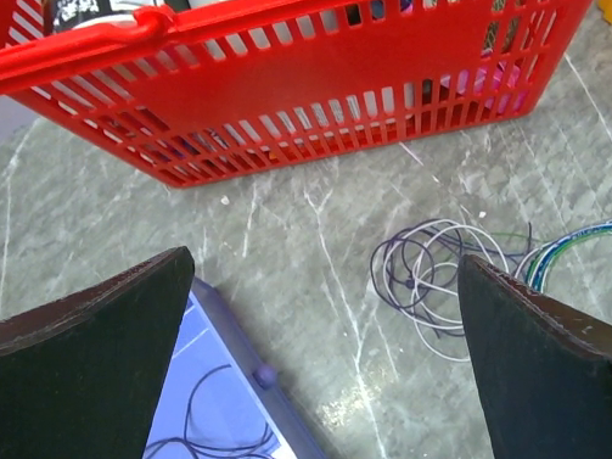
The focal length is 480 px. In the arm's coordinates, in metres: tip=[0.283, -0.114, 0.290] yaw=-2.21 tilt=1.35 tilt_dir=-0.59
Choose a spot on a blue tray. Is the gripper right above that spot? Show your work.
Blue tray: at (241, 409)
Spot straight below the gripper: (400, 376)
Offset right in the image ≈ -0.135 m
Offset up in the image ≈ -0.027 m
Image right, in the arm's axes = (cos(yaw), sin(yaw)) = (cos(-2.21), sin(-2.21)) = (-0.597, -0.803)
Image up, in the arm's axes = (-sin(yaw), cos(yaw)) = (0.803, -0.597)
Move = offset right × image right + offset up × image up = -0.135 × (-0.597, -0.803) + (-0.027) × (0.803, -0.597) = (0.059, 0.125) m
Target = tip + move = (0.283, -0.114) + (0.059, 0.125) = (0.342, 0.011) m
Distance to move = √(0.059² + 0.125²) = 0.138 m
Lined up (within 0.02 m)? 0.138 ≥ 0.02, so no
